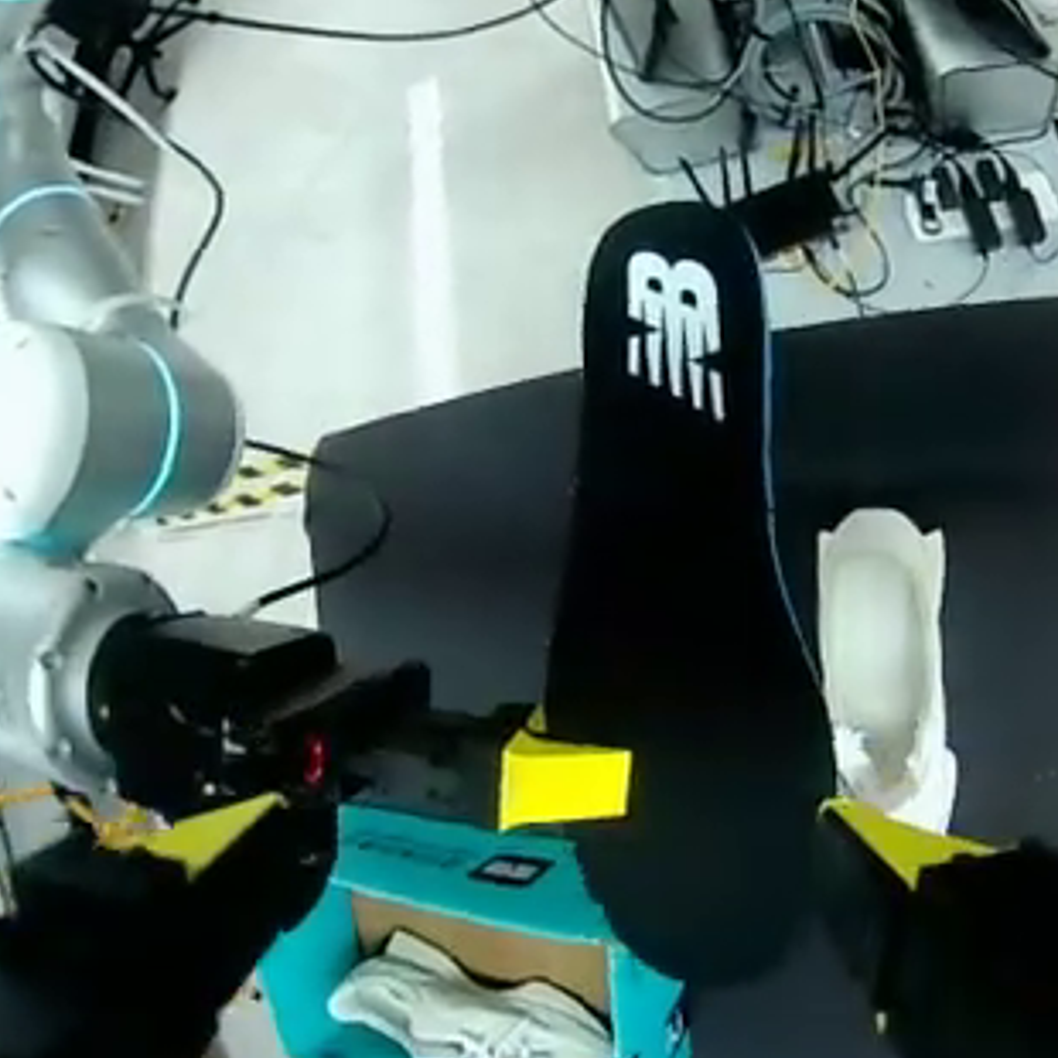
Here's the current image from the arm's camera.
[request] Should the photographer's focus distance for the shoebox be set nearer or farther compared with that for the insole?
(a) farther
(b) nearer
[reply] a
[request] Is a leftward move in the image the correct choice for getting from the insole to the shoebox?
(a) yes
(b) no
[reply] a
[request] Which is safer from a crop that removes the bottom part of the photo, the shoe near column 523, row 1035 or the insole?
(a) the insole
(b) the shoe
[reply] a
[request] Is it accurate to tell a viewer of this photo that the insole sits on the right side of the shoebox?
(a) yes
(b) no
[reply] a
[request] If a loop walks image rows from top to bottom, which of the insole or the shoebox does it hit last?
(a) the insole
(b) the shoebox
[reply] b
